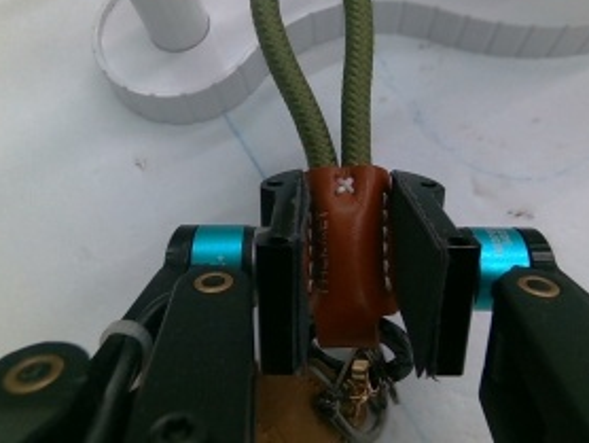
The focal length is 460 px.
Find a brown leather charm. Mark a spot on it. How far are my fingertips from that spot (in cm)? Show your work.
Where the fingertips would meet: pixel (344, 214), depth ~ 11.2 cm
Brown leather charm: pixel (350, 276), depth ~ 9.2 cm
Ahead = object depth - fingertip depth = 9.2 - 11.2 = -2.0 cm
Right of the fingertips ~ -0.1 cm
Down from the fingertips ~ 1.1 cm
Distance = sqrt(ahead**2 + right**2 + down**2) = sqrt((-2.0)**2 + (-0.1)**2 + 1.1**2) = 2.3 cm
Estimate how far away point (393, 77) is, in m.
0.15
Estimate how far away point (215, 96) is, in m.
0.15
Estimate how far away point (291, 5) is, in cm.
15.2
